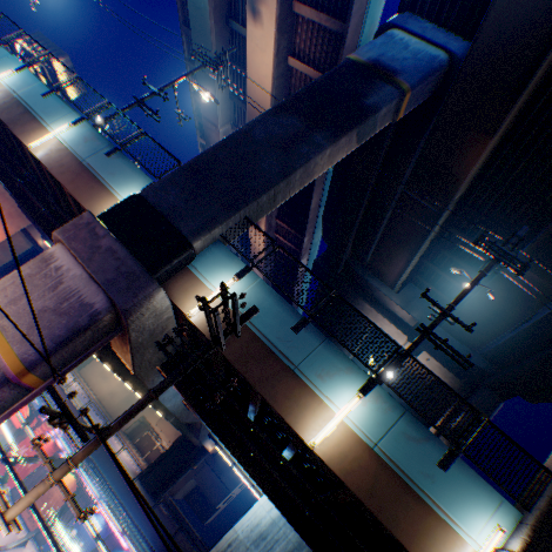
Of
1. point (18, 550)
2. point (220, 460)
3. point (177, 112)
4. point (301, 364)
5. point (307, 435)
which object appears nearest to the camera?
point (307, 435)

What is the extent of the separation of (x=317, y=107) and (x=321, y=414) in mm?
11478

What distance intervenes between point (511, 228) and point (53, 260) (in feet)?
70.4

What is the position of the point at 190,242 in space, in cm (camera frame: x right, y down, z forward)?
(-271, -102, 1177)

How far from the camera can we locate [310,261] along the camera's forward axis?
127ft

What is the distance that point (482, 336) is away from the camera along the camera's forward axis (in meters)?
24.6

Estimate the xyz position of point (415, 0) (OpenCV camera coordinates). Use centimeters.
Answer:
(603, -1204, 1836)

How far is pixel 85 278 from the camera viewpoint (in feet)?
35.3

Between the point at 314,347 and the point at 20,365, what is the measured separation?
8.02 metres

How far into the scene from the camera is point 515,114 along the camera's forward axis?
17.4 metres

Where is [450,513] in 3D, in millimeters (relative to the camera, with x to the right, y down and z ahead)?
(4069, 5599, 8730)

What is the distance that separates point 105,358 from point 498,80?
18417mm

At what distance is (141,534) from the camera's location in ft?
77.8

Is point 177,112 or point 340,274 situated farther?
point 340,274

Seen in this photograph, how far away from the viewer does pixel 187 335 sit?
504 inches

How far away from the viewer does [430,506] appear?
8.81m

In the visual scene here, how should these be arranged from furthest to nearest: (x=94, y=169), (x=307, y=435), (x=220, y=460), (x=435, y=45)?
(x=220, y=460), (x=435, y=45), (x=94, y=169), (x=307, y=435)

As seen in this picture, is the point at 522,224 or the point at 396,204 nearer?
the point at 522,224

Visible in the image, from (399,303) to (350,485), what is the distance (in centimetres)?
2032

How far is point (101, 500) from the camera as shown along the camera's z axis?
19.8 meters

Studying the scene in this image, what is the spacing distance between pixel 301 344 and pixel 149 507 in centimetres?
714

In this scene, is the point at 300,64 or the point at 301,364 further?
the point at 300,64

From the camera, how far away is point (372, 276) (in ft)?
94.7
